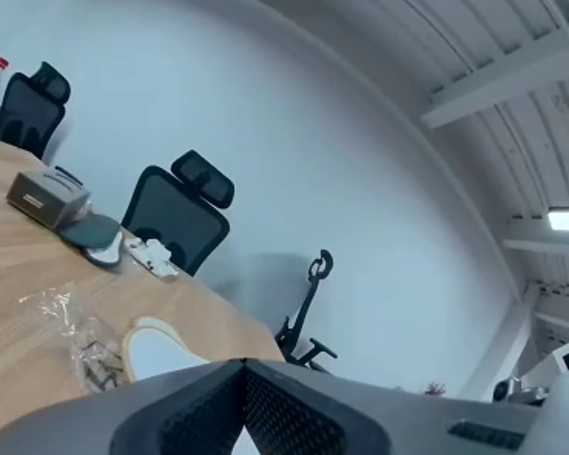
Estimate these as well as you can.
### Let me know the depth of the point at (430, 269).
Looks like 216.0cm.

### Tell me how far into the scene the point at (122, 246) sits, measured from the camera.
The point at (122, 246) sits about 51.3cm away.

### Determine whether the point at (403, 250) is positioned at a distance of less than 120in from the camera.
Yep

